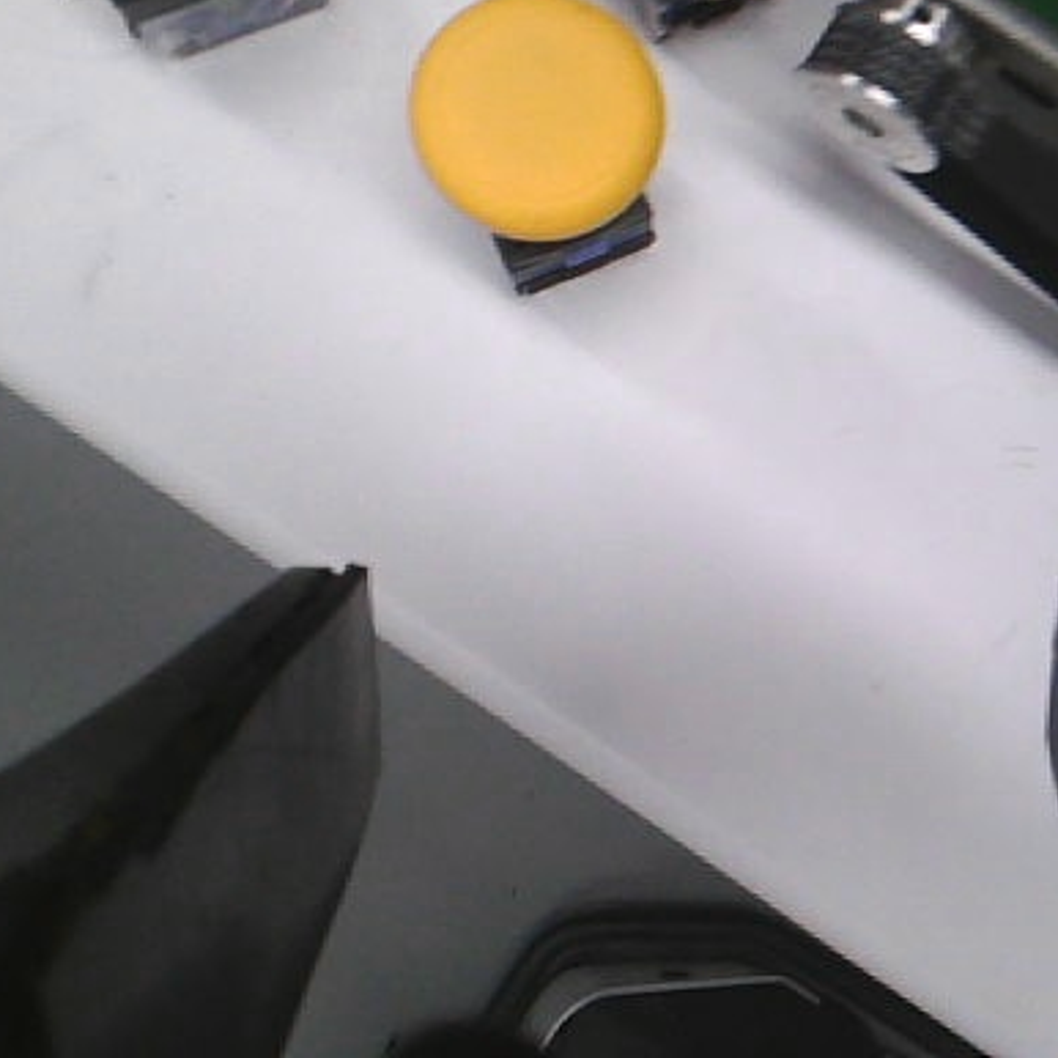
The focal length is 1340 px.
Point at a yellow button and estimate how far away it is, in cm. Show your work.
Position in the image: (535, 91)
Endpoints: (450, 23), (628, 202)
Size in pixels = √((628 − 450)² + (202 − 23)²) = 252 px
Physical size ≈ 3.8 cm
Depth = focal length × physical size ÷ size in pixels = 1340 × 3.8 ÷ 252 = 20.2 cm
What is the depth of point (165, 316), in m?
0.26
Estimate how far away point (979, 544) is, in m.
0.27
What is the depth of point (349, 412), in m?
0.26
